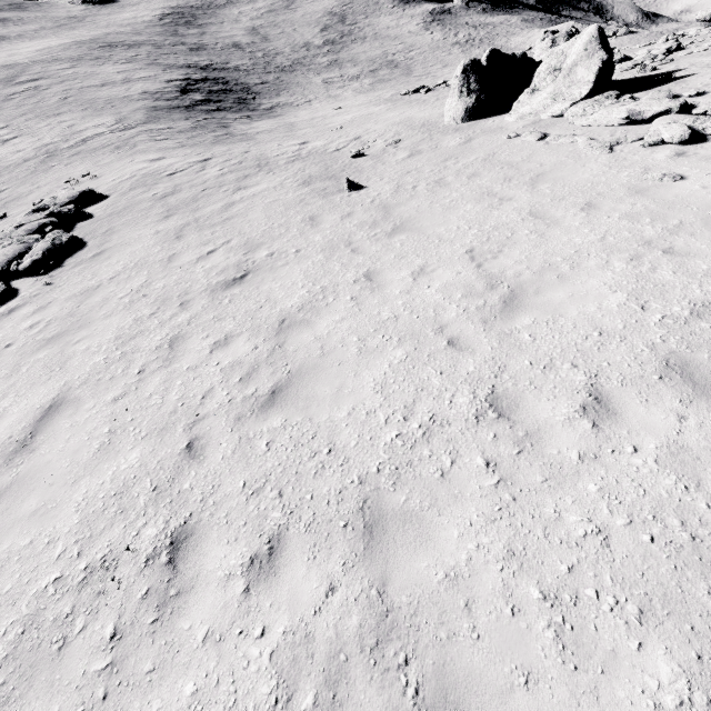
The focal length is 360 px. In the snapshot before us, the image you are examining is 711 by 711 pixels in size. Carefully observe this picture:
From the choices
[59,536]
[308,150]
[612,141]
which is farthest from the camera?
[308,150]

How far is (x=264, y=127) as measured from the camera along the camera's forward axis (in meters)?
26.2

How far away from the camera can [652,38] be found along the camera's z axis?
42625mm

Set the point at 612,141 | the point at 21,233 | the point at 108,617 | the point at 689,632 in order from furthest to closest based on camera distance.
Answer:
the point at 21,233
the point at 612,141
the point at 108,617
the point at 689,632

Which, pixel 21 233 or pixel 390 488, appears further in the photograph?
pixel 21 233

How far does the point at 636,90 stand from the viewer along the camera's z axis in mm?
13867

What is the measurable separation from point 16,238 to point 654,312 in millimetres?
17727

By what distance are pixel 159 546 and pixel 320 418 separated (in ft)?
7.81

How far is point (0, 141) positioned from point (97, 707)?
35.8 meters

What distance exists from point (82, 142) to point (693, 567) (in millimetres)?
32708

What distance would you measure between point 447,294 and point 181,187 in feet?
45.0

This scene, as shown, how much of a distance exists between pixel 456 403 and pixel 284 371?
2783 mm

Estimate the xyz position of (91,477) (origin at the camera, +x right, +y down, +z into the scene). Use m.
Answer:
(-3.65, 1.68, 4.92)

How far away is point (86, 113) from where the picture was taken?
2747 cm

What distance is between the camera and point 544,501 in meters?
3.68

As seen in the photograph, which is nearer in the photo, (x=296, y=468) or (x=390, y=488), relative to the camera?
(x=390, y=488)

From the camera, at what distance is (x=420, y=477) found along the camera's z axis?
4160mm

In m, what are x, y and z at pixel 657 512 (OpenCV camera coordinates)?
(2.87, 1.50, 3.39)

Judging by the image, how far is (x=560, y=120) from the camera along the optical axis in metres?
13.4

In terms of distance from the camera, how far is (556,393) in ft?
15.1

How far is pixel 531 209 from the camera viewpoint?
8.55 meters

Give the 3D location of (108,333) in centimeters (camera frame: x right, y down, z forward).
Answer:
(-527, -46, 758)

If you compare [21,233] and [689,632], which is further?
[21,233]
